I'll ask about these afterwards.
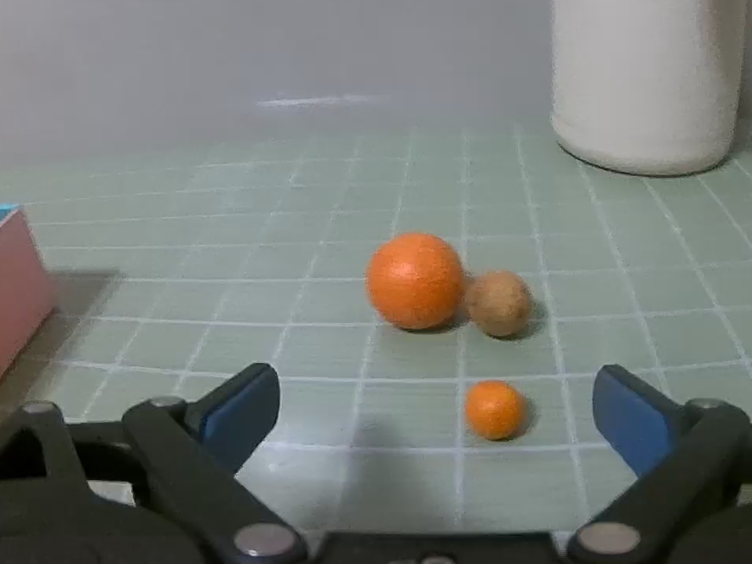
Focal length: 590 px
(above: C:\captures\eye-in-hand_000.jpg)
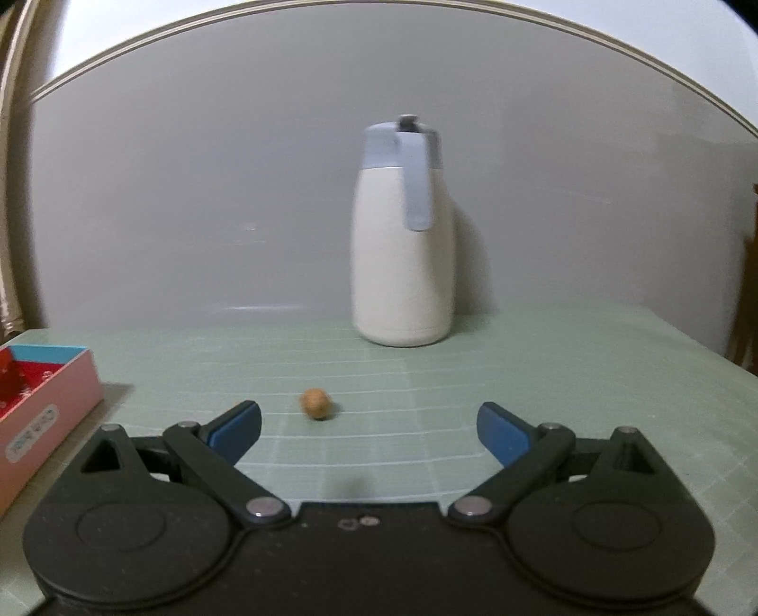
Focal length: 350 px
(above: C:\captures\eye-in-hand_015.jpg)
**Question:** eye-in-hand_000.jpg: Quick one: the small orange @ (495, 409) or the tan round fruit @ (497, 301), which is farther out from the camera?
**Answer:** tan round fruit

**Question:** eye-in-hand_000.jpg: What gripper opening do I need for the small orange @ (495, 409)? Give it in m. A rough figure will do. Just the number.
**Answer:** 0.02

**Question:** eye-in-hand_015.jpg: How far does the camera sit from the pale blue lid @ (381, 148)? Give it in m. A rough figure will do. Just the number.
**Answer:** 0.37

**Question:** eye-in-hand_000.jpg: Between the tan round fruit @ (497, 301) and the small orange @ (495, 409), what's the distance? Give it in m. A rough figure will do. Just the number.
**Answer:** 0.05

